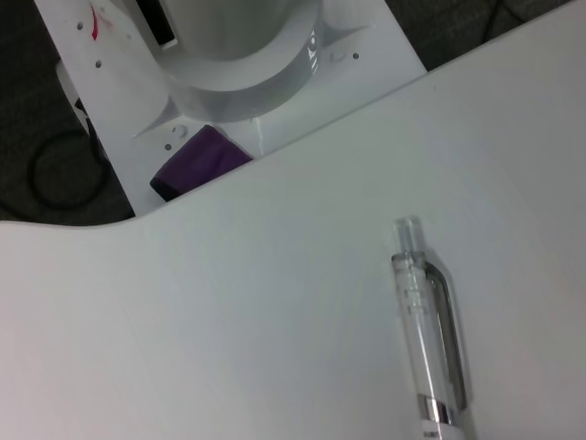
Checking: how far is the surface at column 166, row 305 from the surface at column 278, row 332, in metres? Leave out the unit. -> 0.037
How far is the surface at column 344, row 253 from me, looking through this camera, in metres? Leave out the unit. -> 0.199
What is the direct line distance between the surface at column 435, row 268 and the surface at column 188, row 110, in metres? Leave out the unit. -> 0.585
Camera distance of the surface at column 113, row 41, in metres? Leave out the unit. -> 0.783
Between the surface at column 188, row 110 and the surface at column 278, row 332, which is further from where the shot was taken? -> surface at column 188, row 110
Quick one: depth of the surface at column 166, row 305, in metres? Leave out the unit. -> 0.197
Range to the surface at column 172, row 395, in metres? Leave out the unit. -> 0.191
